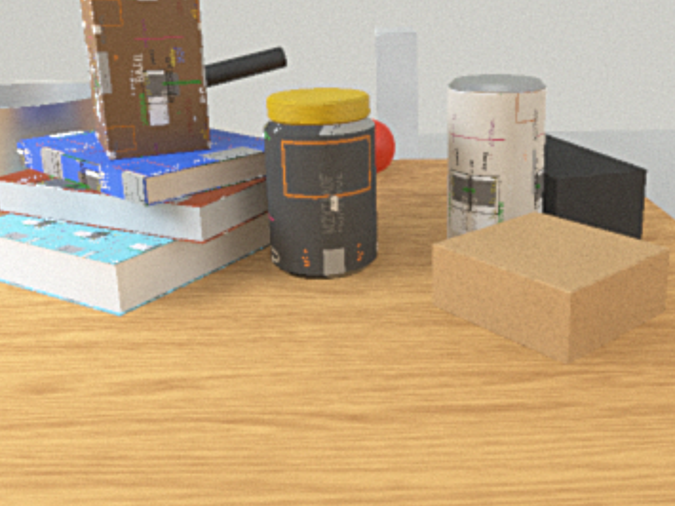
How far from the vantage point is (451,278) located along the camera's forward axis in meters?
0.423

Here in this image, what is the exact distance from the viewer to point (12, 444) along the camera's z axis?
1.098 feet

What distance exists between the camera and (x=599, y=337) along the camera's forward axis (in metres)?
0.382

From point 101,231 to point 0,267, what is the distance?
7.2cm

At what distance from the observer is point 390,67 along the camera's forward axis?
198.8cm

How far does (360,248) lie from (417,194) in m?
0.200

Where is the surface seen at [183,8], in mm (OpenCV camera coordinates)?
(-100, -160, 485)

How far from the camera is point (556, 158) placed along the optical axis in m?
0.544

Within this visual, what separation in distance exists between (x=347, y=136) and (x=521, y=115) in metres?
0.114

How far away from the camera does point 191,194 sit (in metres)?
0.480

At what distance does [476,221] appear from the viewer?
0.492 meters

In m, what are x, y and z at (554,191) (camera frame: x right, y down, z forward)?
(0.149, -0.042, 0.498)

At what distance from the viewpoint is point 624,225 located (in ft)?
1.699

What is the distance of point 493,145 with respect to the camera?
0.470 m

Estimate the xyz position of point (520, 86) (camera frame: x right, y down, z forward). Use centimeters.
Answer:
(11.6, -10.6, 46.0)
